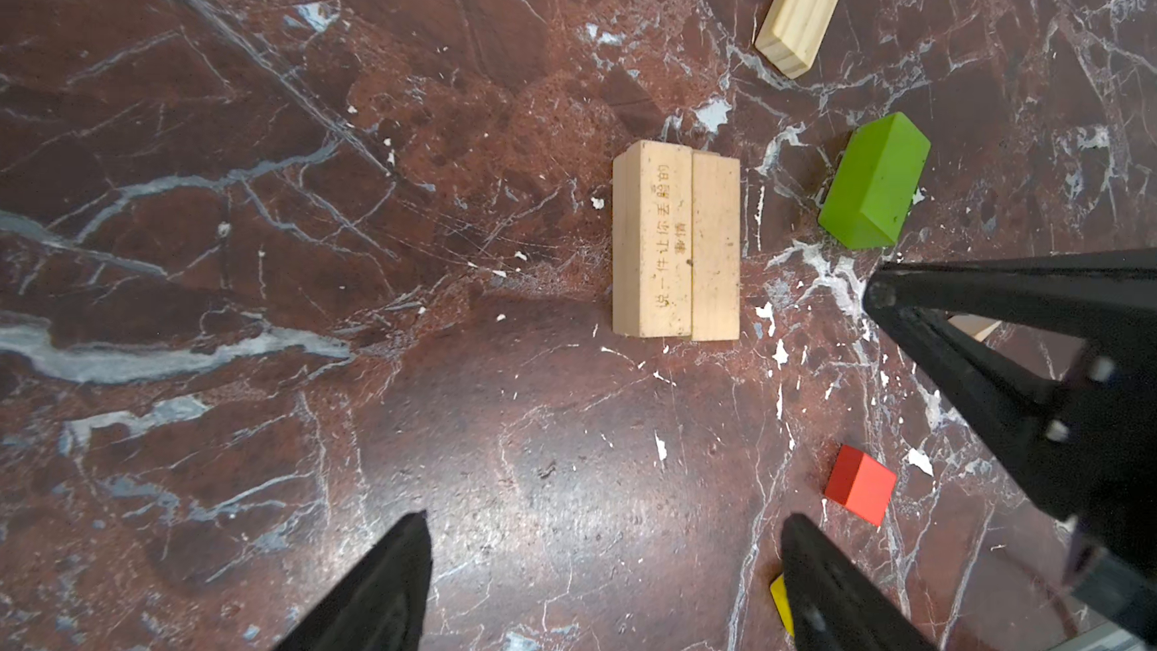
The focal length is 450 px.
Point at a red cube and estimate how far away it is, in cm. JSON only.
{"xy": [861, 485], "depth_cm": 24.6}
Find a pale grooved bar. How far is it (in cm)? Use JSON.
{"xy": [801, 6], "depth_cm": 23.3}
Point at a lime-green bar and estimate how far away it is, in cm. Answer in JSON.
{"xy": [872, 180], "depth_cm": 23.2}
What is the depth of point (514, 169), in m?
0.19
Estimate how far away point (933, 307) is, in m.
0.15
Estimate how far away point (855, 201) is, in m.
0.23
